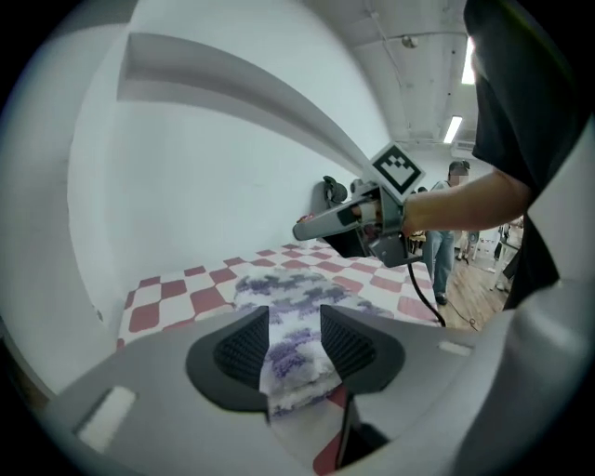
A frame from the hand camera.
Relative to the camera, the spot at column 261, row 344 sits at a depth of 3 in.
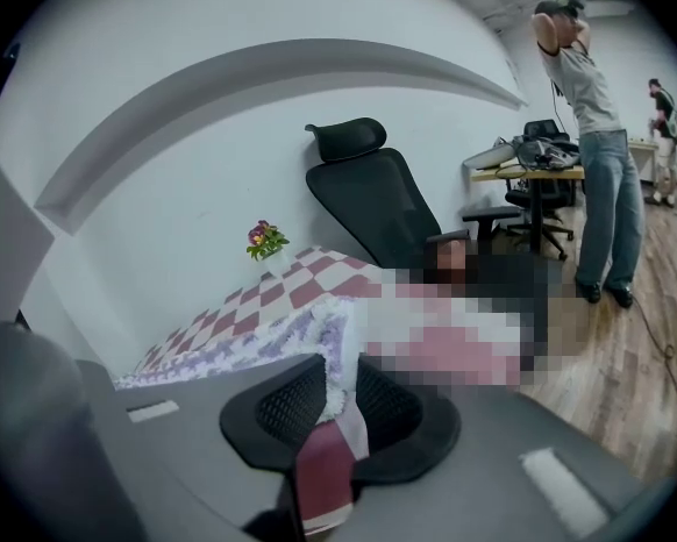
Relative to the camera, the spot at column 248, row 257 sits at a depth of 24 in.
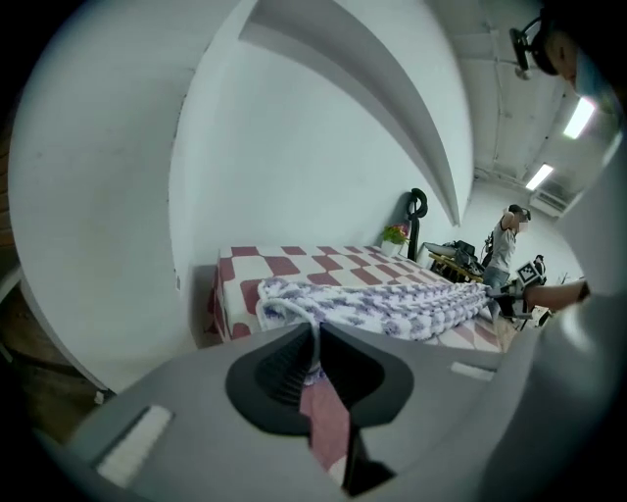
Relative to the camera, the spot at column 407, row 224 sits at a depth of 39 in.
